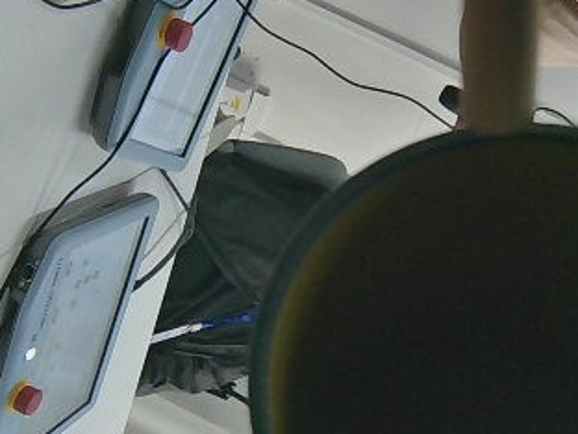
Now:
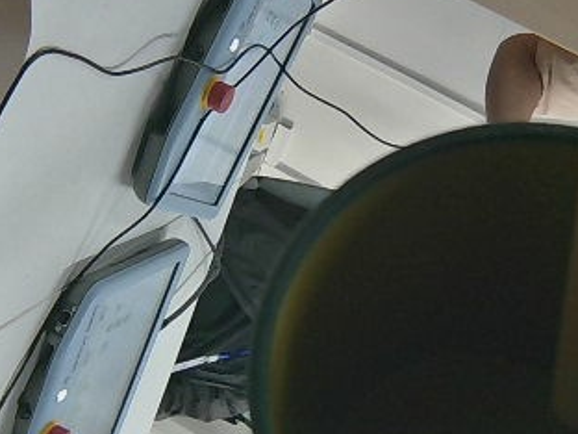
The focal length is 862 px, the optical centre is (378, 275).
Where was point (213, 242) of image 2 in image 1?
[186, 199]
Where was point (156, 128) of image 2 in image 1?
[113, 70]
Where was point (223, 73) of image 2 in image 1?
[180, 9]
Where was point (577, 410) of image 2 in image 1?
moved
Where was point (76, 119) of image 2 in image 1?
[24, 55]
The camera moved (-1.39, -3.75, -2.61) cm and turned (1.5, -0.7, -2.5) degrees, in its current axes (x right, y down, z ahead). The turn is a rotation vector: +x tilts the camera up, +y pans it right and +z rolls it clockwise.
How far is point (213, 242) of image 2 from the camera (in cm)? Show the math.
In image 1: (186, 199)
Lens distortion: small
Without the rotation = (186, 199) rotated by (-1.5, 0.7, 2.5) degrees = (200, 214)
Disparity in y = 214 - 242 = -28 px
Pixels from centre = 214 - 275 = -61 px
Depth = (focal length × move down - pixels from centre × move ahead) / disparity = (862 × (-3.75) - (-61) × (-2.61)) / (-28) = (-3232.5 - 159.21) / (-28) = -3391.71 / (-28) = 121.1 cm
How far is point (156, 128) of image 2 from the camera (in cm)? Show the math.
In image 1: (113, 70)
Lens distortion: small
Without the rotation = (113, 70) rotated by (-1.5, 0.7, 2.5) degrees = (135, 83)
Disparity in y = 83 - 128 = -45 px
Pixels from centre = 83 - 275 = -192 px
Depth = (focal length × move down - pixels from centre × move ahead) / disparity = (862 × (-3.75) - (-192) × (-2.61)) / (-45) = (-3232.5 - 501.12) / (-45) = -3733.62 / (-45) = 83.0 cm
